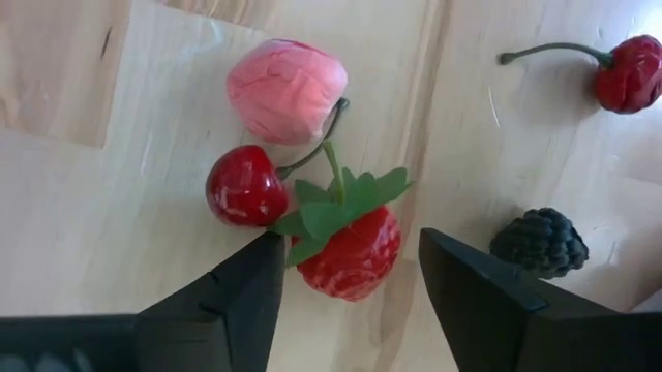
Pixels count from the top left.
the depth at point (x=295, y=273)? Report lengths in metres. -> About 0.115m
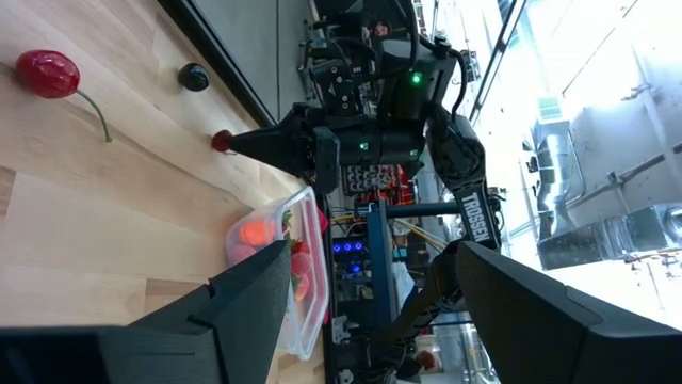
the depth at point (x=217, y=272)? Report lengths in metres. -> About 0.338m
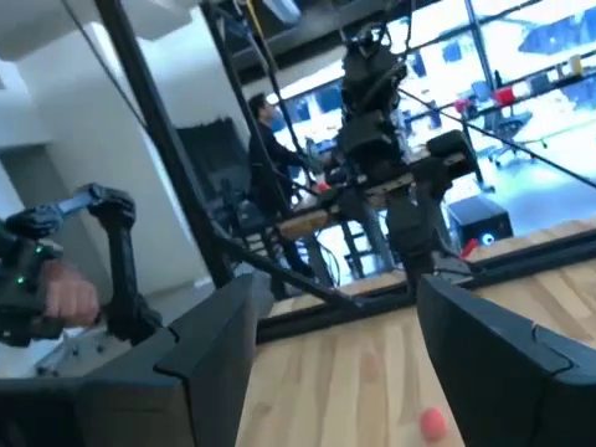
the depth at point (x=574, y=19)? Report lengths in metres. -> About 3.669m
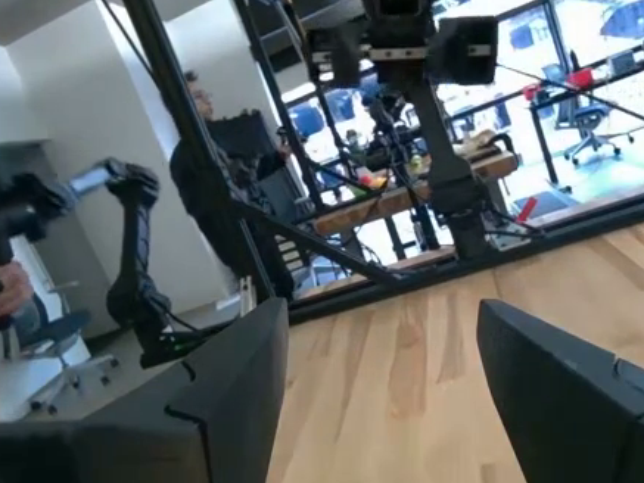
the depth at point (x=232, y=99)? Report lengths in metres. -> About 4.385m
